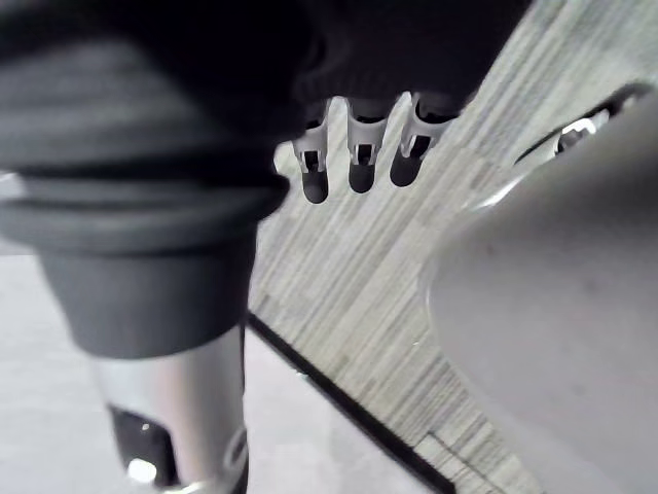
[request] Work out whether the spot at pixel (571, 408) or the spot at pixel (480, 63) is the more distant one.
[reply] Checking the spot at pixel (571, 408) against the spot at pixel (480, 63), the farther from the camera turns out to be the spot at pixel (571, 408).
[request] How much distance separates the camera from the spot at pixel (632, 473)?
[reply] The distance between the lens and the spot at pixel (632, 473) is 4.3 inches.
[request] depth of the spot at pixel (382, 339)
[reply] The distance between the camera and the spot at pixel (382, 339) comes out to 24.8 inches.
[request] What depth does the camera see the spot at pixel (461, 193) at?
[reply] By my estimate, the spot at pixel (461, 193) is 22.2 inches from the camera.
